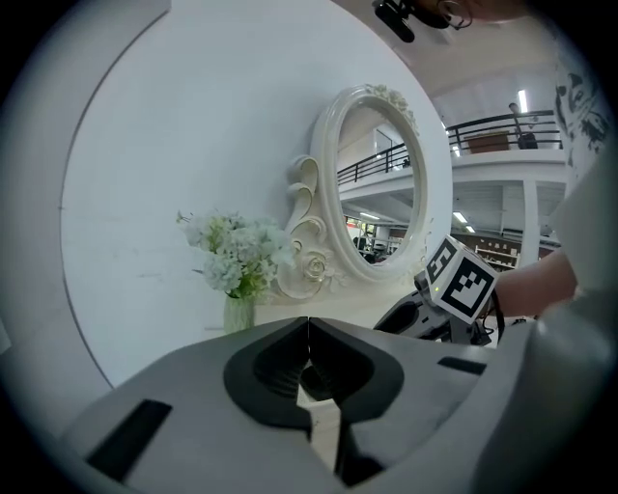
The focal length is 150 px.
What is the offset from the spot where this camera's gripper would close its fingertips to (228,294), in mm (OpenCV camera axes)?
(-154, 33, 132)

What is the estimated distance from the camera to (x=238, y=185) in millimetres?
272

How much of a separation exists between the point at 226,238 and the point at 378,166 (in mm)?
4424

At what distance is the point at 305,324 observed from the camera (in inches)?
3.82

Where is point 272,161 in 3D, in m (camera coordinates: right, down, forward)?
(-0.078, -0.190, 0.290)

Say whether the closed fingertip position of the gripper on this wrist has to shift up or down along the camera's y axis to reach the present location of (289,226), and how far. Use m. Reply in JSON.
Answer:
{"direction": "up", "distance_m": 0.098}

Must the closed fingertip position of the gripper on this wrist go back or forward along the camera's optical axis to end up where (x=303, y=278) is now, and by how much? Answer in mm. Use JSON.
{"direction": "forward", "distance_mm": 204}

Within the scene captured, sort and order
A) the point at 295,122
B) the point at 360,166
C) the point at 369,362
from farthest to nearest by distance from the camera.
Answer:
the point at 360,166, the point at 295,122, the point at 369,362

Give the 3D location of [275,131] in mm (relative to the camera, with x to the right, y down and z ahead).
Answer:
(-73, -261, 273)

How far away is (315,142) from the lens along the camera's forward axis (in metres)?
0.29

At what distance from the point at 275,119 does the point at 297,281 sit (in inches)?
14.76

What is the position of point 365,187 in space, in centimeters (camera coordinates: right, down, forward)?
(149.9, -157.6, 352.6)

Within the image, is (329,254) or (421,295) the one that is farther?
(329,254)

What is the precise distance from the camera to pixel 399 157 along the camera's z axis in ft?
9.92

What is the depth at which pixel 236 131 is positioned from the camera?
0.24 metres

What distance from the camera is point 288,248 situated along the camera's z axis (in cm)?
20.8

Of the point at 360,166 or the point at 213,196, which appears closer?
the point at 213,196

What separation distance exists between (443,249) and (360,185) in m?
4.02

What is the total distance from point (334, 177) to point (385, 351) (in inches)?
12.37

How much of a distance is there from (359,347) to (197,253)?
33.1 centimetres

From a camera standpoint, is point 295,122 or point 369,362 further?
point 295,122

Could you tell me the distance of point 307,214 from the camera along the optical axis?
0.30 m

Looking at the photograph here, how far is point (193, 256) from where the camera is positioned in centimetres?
26.2

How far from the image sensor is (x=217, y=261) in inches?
5.39

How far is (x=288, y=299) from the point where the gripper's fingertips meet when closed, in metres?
0.22

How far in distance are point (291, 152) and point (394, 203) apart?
4.19m

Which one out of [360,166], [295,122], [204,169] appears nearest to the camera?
[204,169]
